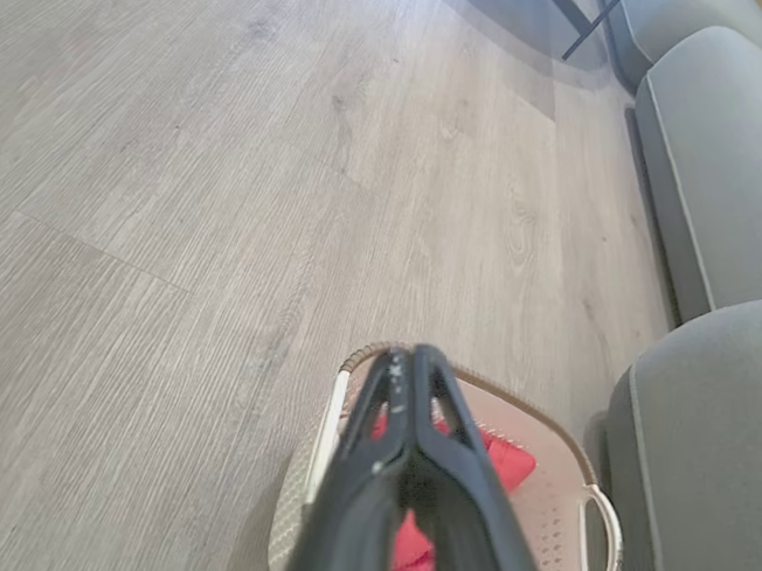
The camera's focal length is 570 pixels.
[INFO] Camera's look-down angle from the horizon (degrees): 45
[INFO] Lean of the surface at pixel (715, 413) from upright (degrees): 7
